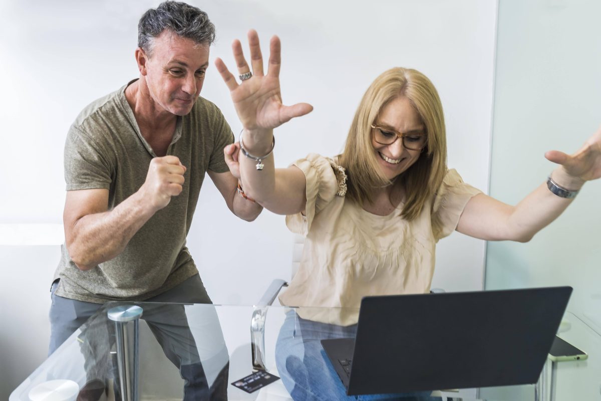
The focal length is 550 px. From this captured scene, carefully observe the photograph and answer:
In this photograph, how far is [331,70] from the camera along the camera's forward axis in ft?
9.16

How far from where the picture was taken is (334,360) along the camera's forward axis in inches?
51.4

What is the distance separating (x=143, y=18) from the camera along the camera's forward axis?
76.7 inches

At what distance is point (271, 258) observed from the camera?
2.98m

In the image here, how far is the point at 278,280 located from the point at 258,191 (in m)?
0.77

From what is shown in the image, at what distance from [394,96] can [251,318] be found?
789 mm

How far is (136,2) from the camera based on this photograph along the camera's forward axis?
2.77 meters

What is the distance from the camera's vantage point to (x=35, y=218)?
295 centimetres

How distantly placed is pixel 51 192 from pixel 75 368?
1.91 meters

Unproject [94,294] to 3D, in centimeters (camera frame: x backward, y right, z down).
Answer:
(-200, -75, 34)

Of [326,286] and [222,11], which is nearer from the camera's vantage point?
[326,286]

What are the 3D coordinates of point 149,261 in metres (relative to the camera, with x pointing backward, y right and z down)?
(-2.01, -0.55, 0.22)

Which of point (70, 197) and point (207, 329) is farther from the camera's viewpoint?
point (70, 197)

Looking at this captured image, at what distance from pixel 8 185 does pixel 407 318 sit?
261 centimetres

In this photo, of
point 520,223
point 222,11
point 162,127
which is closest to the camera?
point 520,223

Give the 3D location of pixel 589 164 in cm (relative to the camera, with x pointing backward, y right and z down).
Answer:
(-147, 77, -10)

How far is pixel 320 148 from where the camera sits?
286cm

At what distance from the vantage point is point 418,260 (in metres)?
1.86

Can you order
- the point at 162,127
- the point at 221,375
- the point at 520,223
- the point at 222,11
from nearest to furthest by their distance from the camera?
the point at 221,375
the point at 520,223
the point at 162,127
the point at 222,11

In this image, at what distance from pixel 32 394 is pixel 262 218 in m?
1.84

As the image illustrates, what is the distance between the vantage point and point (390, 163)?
68.8 inches

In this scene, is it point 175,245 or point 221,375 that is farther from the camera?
point 175,245

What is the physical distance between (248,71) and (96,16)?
1717 millimetres
